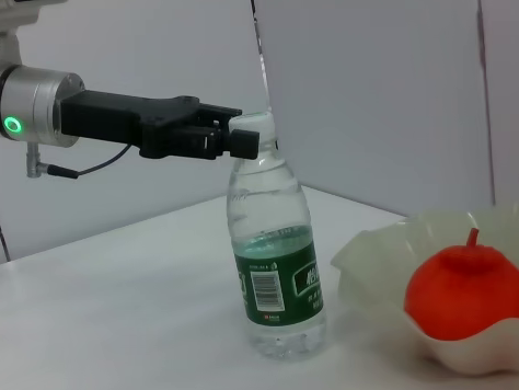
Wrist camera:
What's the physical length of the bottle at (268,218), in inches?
around 7.2 in
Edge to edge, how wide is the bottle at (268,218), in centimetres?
The bottle at (268,218): about 5.7 cm.
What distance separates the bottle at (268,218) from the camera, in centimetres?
Close to 45.9 cm.
